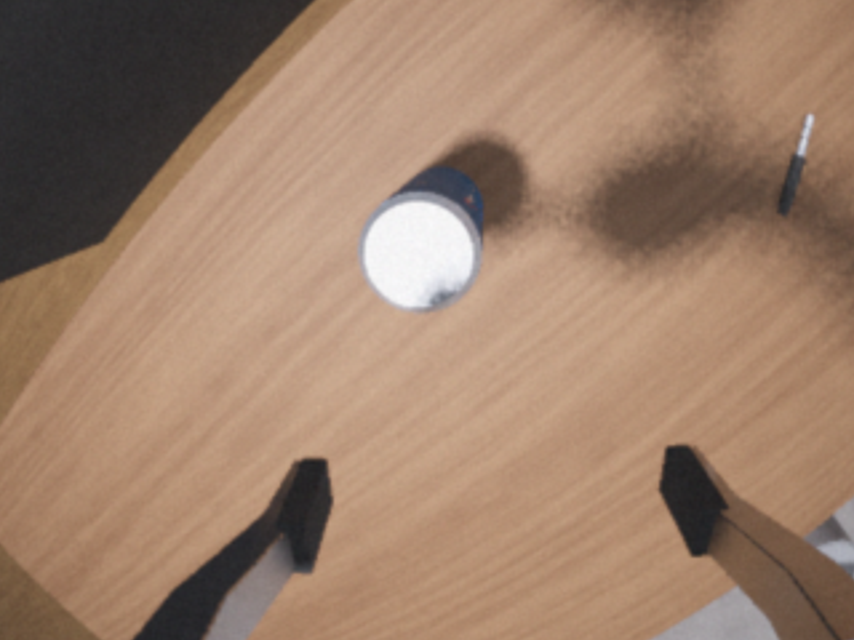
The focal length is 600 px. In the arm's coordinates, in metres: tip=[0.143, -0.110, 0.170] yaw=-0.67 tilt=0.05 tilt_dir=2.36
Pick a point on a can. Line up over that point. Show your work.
Can: at (425, 241)
Spot straight below the gripper: (492, 266)
Gap right in the picture ≈ -0.029 m
Gap up in the picture ≈ 0.046 m
Picture right, in the arm's axes = (cos(yaw), sin(yaw)) = (cos(-0.67), sin(-0.67)) = (0.784, -0.621)
Picture up, in the arm's axes = (-sin(yaw), cos(yaw)) = (0.621, 0.784)
Move = gap right × picture right + gap up × picture up = -0.029 × (0.784, -0.621) + 0.046 × (0.621, 0.784) = (0.006, 0.054) m
Target = tip + move = (0.143, -0.110) + (0.006, 0.054) = (0.149, -0.056) m
Distance to move = √(0.006² + 0.054²) = 0.054 m
Lined up to begin with (within 0.02 m)? 0.054 ≥ 0.02, so no
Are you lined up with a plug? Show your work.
Plug: at (793, 169)
Spot straight below the gripper: (492, 266)
Gap right in the picture ≈ 0.204 m
Gap up in the picture ≈ 0.066 m
Picture right, in the arm's axes = (cos(yaw), sin(yaw)) = (cos(-0.67), sin(-0.67)) = (0.784, -0.621)
Picture up, in the arm's axes = (-sin(yaw), cos(yaw)) = (0.621, 0.784)
Move = gap right × picture right + gap up × picture up = 0.204 × (0.784, -0.621) + 0.066 × (0.621, 0.784) = (0.201, -0.075) m
Target = tip + move = (0.143, -0.110) + (0.201, -0.075) = (0.344, -0.185) m
Distance to move = √(0.201² + (-0.075)²) = 0.215 m
Lined up (within 0.02 m)? 0.215 ≥ 0.02, so no
